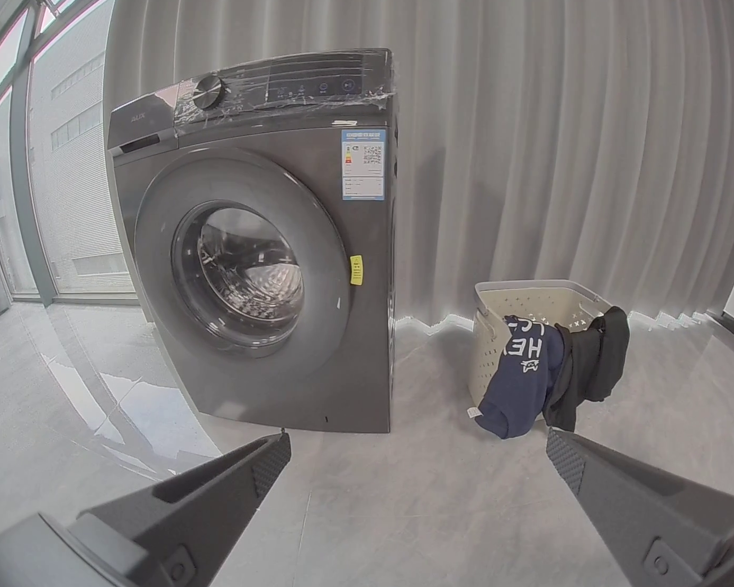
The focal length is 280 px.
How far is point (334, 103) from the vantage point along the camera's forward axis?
1.188ft

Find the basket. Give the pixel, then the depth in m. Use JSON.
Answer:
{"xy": [531, 303], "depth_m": 0.760}

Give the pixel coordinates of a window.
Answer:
(53,156)

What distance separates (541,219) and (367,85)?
86.5cm

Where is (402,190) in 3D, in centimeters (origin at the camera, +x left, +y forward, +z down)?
(-12.3, 96.0, -37.4)

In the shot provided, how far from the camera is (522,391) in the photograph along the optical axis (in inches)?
19.74

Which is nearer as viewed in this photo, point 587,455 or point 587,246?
point 587,455

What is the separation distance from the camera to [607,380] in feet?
1.728

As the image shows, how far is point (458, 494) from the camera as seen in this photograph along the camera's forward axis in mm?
523

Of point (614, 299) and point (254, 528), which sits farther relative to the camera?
point (614, 299)

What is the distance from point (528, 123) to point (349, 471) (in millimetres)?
1225

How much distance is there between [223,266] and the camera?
0.616m

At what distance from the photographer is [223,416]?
0.750m

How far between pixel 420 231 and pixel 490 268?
0.314 m

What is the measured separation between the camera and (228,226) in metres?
0.521

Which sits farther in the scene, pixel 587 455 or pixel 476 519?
pixel 476 519

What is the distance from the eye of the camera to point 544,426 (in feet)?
2.123

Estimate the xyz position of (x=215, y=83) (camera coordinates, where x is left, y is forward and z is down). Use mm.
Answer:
(259, 362, -337)

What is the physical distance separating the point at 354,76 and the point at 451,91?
58.8cm
